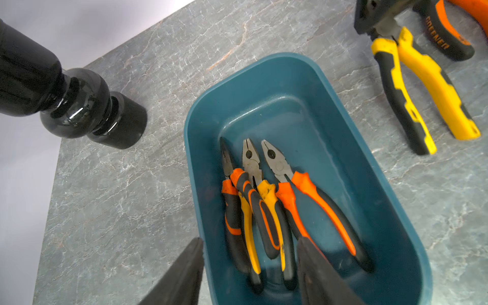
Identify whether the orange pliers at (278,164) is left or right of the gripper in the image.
The lateral correction needed for the orange pliers at (278,164) is to the right.
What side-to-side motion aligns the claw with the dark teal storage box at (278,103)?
The left-right offset of the dark teal storage box with respect to the end effector is 1.8 inches to the right.
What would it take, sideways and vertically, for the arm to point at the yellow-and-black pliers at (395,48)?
Aiming the tool tip at the yellow-and-black pliers at (395,48) without moving forward requires 5.8 inches to the right and 3.8 inches up.
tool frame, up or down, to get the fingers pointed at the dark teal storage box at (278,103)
To aim directly at the dark teal storage box at (278,103), the end effector must shift, in its own frame, up.
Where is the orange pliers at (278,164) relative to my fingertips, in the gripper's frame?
The hand-frame displacement from the fingertips to the orange pliers at (278,164) is 1.6 inches to the right, 0.8 inches down and 4.6 inches forward.
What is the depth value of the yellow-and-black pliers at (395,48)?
Judging by eye, the yellow-and-black pliers at (395,48) are 6.6 inches from the camera.
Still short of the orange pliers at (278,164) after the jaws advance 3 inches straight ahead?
yes
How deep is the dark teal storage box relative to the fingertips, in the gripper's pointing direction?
The dark teal storage box lies ahead of the gripper tips, along the gripper axis, by 7.4 inches.
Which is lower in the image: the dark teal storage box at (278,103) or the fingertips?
The fingertips are lower in the image.
